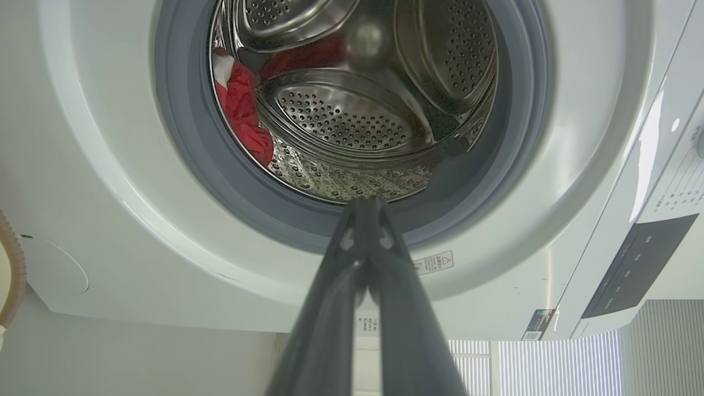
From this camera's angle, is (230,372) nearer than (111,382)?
No

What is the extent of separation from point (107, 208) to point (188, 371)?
0.733 meters

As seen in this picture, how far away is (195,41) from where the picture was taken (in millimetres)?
294

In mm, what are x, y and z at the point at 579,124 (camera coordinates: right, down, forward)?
(201, -65, 280)

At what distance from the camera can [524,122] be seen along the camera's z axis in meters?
0.282

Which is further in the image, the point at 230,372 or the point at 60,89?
the point at 230,372

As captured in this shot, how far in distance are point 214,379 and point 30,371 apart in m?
0.621

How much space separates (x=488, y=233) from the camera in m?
0.358

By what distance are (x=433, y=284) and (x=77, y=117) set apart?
1.329 ft

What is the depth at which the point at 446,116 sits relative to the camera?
677mm

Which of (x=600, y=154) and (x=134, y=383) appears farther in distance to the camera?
(x=134, y=383)

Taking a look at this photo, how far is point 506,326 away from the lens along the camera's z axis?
0.417 meters

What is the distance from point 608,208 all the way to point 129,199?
0.487m

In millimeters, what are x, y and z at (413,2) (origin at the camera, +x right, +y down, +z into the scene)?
(106, -341, 562)

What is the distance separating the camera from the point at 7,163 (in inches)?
13.48

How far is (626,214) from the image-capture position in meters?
0.313

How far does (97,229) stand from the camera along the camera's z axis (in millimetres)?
382

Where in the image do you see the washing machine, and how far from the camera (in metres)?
(591, 175), 0.295 metres
